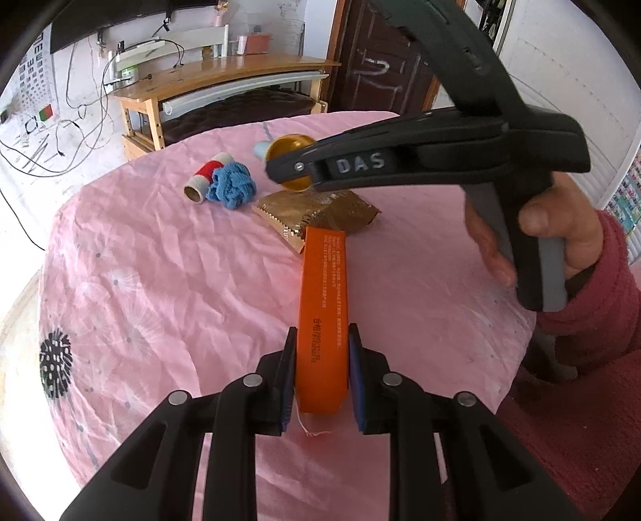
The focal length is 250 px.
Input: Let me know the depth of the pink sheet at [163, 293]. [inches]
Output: 5.0
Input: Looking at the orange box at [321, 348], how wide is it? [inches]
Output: 0.9
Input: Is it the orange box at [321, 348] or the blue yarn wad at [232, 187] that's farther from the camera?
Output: blue yarn wad
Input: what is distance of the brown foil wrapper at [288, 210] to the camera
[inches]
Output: 6.4
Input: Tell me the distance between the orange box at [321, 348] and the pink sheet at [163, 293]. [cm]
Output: 10.2
